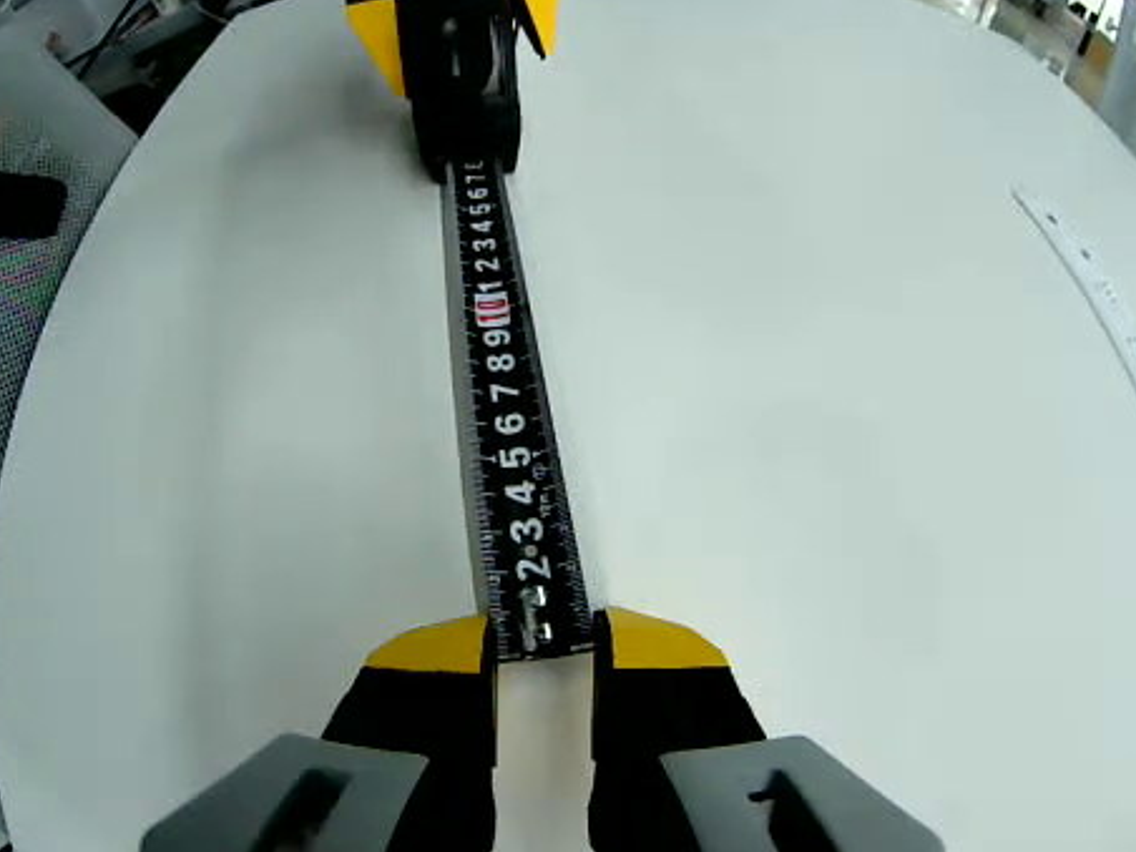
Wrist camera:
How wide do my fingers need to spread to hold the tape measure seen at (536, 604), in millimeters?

24 millimeters

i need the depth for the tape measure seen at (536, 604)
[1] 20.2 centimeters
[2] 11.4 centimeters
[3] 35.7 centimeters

2

